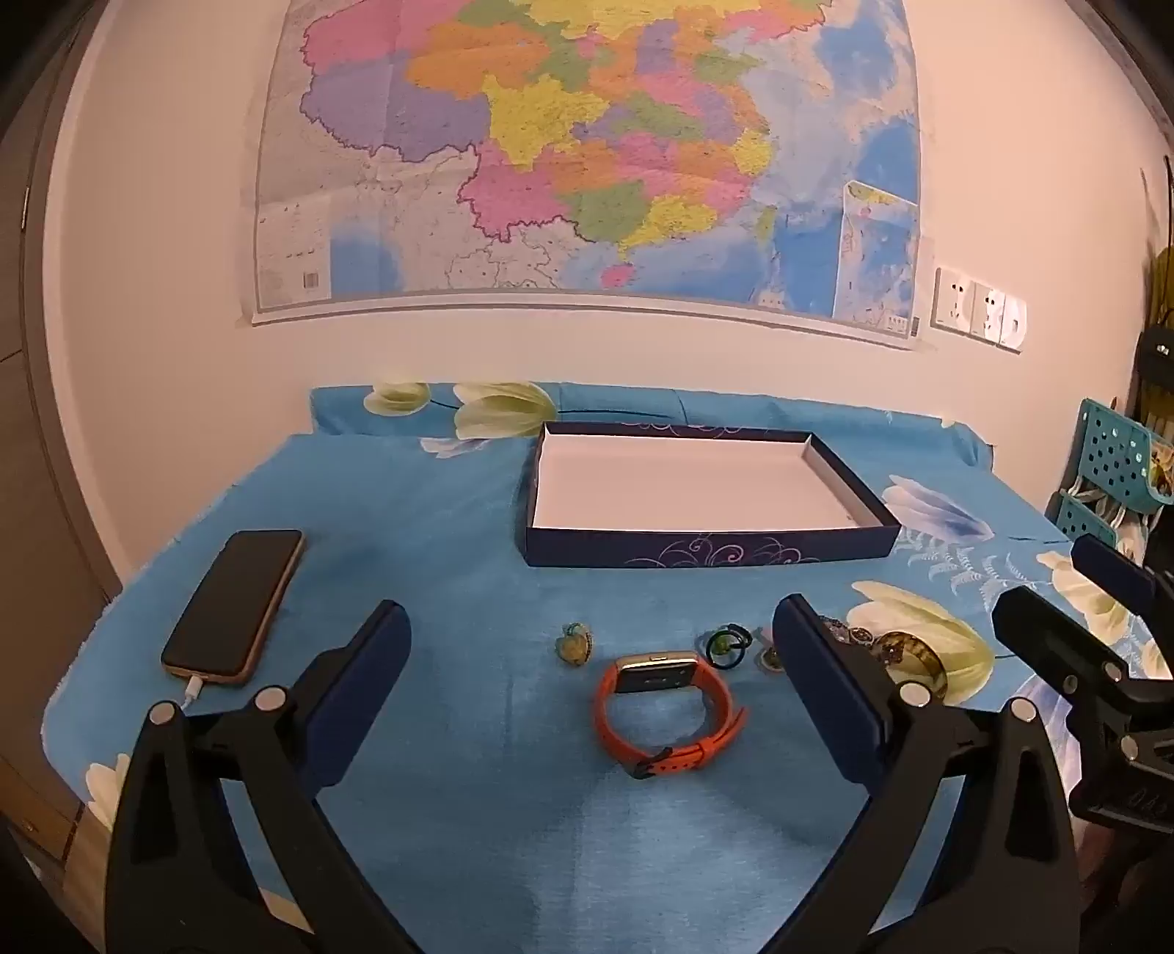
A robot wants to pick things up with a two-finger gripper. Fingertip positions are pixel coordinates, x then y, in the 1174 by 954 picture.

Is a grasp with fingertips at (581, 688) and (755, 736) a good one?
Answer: Yes

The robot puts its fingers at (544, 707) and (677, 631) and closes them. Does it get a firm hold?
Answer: No

